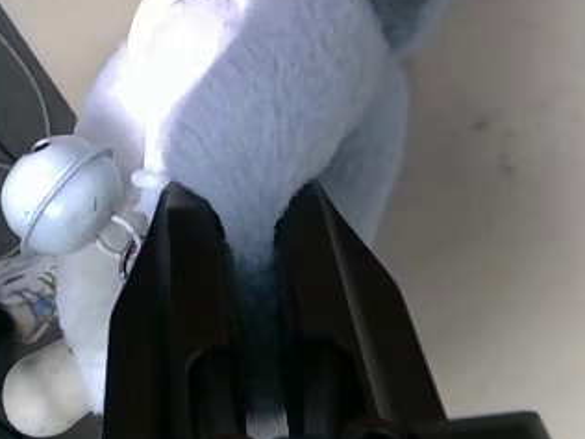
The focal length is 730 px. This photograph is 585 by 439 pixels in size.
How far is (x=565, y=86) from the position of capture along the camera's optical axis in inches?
7.22

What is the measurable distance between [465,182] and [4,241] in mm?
910

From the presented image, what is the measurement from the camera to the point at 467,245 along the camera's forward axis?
0.208 m

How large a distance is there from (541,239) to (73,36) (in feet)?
0.445

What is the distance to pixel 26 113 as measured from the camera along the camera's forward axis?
906 millimetres

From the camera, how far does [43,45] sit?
0.165 m

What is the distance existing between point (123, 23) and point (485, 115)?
0.093m

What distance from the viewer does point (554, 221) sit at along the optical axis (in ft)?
0.670

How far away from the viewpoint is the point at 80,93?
0.170 metres

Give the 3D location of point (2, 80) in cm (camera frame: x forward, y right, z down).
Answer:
(88.5, -36.8, -17.5)

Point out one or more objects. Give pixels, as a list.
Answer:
- pale grey plush charm (274, 91)

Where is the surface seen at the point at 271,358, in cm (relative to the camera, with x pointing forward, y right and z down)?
(11.3, -0.3, 2.1)

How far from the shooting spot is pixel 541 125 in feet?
0.620

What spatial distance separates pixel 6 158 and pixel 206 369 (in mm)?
927

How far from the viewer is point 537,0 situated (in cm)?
17.2
